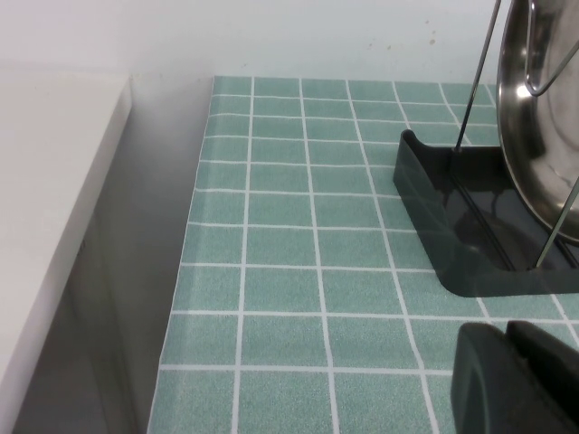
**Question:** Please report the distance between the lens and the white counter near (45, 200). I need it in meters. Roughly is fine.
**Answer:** 0.42

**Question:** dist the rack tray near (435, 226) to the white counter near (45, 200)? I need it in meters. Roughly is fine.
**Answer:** 0.29

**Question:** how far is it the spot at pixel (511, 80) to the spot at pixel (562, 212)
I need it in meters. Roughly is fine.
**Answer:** 0.14

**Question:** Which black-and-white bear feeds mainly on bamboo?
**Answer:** The giant panda

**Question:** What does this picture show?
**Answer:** A green tiled surface with pale grout lines, a dark rack holding a shiny rounded metal item at the right, a white ledge at the left, and part of a dark gripper in the lower right corner.

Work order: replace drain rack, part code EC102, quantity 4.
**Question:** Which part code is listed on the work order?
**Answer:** The part code listed is EC102.

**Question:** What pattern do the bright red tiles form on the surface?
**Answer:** A grid, but the tiles are green

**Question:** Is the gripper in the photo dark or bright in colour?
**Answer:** Dark

